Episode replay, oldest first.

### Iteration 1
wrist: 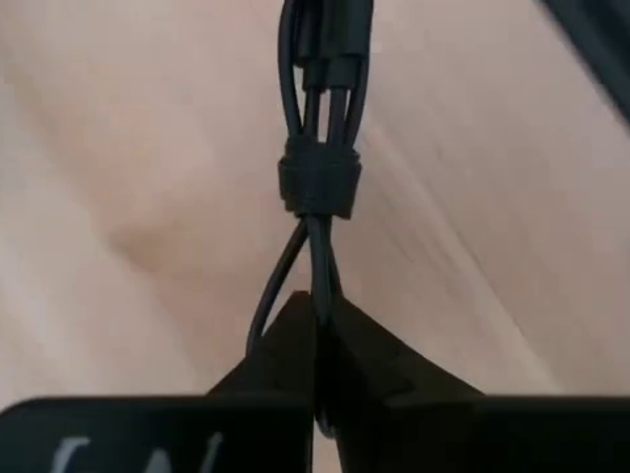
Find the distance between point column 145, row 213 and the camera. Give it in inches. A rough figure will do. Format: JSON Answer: {"value_in": 5}
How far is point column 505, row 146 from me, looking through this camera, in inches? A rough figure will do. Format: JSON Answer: {"value_in": 5}
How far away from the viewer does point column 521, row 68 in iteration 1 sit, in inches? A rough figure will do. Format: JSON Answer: {"value_in": 5}

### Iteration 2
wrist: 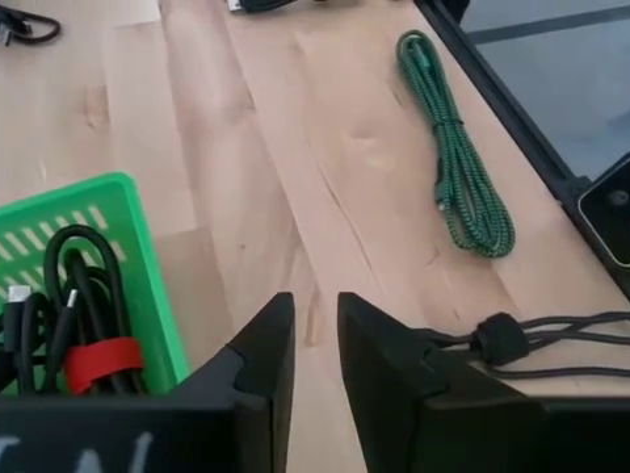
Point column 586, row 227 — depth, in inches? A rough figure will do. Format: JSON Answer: {"value_in": 9}

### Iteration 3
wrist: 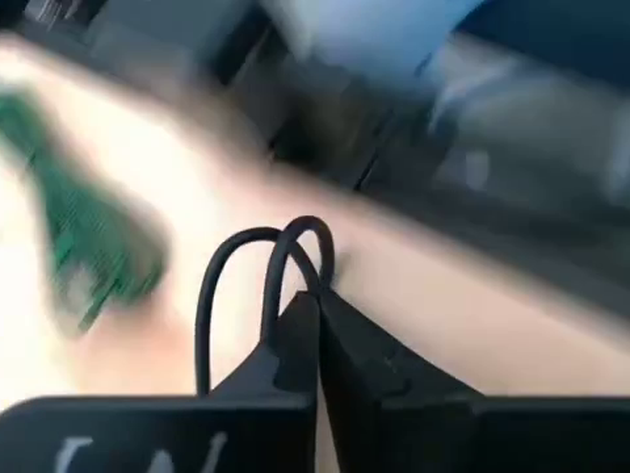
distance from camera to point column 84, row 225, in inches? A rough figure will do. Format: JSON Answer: {"value_in": 5}
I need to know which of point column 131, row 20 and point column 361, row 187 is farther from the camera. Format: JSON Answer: {"value": "point column 131, row 20"}

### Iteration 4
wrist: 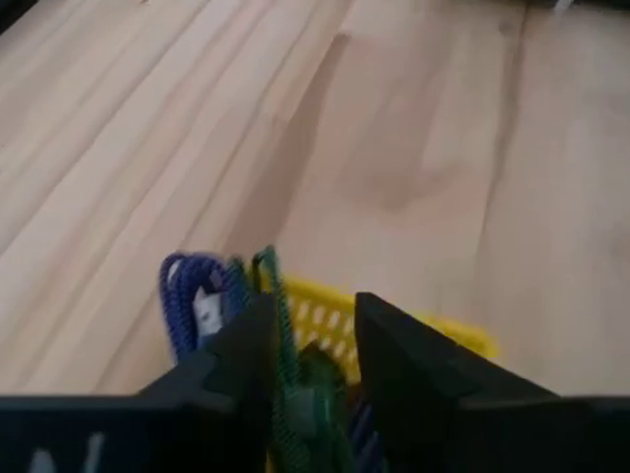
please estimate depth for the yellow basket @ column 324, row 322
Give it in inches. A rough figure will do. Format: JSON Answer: {"value_in": 7}
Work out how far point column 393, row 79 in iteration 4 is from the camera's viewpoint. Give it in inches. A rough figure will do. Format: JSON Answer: {"value_in": 13}
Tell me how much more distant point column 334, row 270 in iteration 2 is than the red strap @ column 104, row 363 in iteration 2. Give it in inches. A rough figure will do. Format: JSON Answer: {"value_in": 3}
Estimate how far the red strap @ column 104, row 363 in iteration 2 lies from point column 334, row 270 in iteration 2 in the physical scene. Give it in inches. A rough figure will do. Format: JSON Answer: {"value_in": 5}
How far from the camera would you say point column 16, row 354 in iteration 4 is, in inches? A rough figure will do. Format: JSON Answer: {"value_in": 8}
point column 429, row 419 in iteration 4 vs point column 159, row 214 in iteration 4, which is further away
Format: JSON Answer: {"value": "point column 159, row 214 in iteration 4"}
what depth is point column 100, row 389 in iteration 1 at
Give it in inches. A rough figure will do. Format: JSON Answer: {"value_in": 5}
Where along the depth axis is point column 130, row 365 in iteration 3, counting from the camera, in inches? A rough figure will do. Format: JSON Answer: {"value_in": 5}
